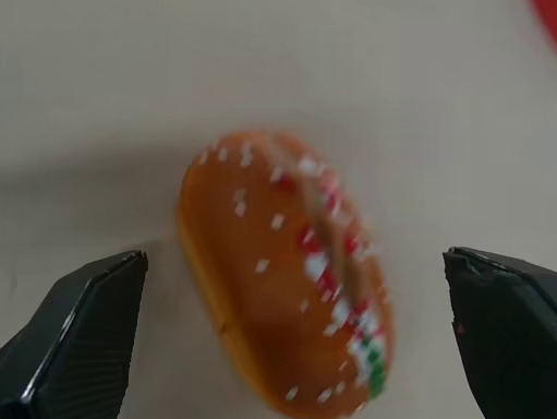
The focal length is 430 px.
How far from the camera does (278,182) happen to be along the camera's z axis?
0.103 metres

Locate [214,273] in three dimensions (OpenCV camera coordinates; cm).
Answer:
(-1.6, 1.6, 10.4)

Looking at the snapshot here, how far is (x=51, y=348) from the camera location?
0.059 metres

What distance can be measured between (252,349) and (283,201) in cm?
3.6

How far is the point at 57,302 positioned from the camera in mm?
68

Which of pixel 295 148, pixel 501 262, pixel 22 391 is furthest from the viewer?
pixel 295 148

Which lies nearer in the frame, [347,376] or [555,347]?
[555,347]

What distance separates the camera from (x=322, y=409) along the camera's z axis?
10.2cm

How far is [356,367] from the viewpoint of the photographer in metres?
0.103

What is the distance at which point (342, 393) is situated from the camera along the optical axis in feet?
0.338

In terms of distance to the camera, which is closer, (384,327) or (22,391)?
(22,391)

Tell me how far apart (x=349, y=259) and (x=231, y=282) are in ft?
0.096

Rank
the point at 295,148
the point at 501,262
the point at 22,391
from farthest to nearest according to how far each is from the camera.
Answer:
the point at 295,148, the point at 501,262, the point at 22,391

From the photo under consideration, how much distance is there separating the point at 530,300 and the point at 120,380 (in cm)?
7.3

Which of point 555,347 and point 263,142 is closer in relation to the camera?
point 555,347

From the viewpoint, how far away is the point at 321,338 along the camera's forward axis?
0.100 meters

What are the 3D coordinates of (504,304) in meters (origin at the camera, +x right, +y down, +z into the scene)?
(0.039, 0.016, 0.075)

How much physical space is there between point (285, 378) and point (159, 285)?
1.57 inches

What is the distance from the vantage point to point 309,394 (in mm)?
101

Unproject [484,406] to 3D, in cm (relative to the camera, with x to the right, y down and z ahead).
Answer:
(3.9, 3.8, 8.3)

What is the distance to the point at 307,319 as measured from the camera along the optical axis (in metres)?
0.099

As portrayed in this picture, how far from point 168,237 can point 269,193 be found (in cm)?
3.4
